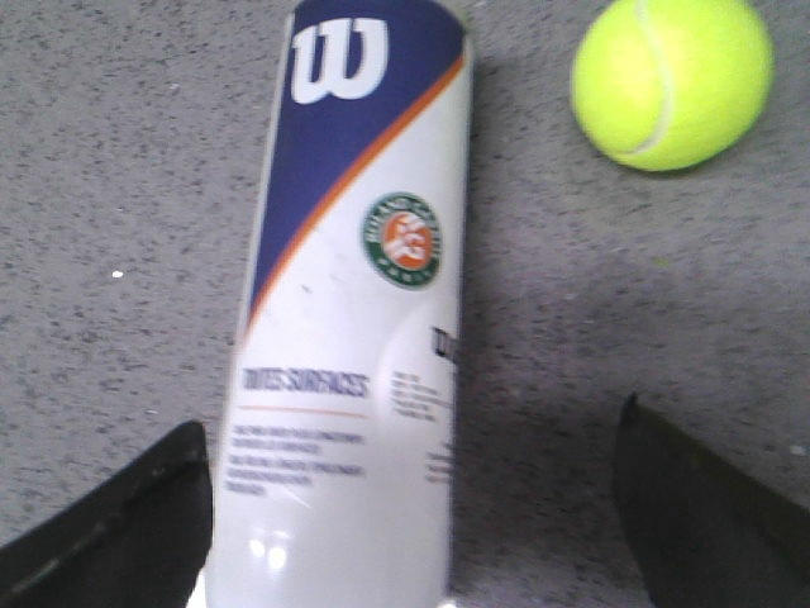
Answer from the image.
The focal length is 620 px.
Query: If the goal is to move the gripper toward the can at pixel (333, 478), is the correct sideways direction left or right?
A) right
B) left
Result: B)
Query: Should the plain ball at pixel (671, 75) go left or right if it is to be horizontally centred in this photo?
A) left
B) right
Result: A)
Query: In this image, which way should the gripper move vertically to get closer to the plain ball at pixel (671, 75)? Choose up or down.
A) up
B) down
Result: A)
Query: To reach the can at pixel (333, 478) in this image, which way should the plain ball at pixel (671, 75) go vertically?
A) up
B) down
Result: B)
